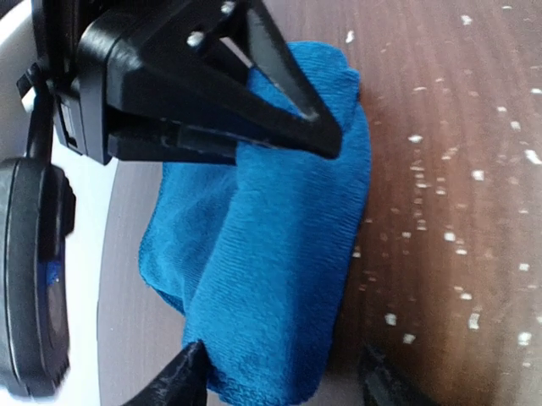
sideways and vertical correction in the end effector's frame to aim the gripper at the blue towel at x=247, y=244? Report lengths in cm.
1.1 centimetres left; 4.0 centimetres up
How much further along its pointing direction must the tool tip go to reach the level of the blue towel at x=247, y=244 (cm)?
about 1.5 centimetres
